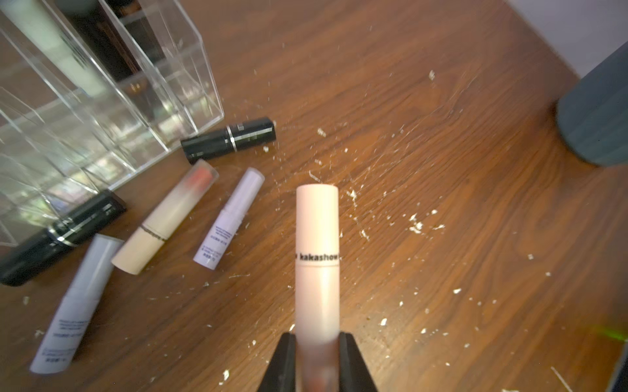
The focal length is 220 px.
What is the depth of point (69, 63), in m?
0.151
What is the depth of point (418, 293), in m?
0.201
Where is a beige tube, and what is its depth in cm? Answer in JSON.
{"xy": [166, 217], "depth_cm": 16.2}
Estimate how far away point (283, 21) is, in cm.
25.3
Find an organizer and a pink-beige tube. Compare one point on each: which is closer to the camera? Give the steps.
Organizer: pixel (88, 128), depth ≈ 13.8 cm
Pink-beige tube: pixel (317, 263), depth ≈ 8.3 cm
Depths: 8.3 < 13.8
Closer: pink-beige tube
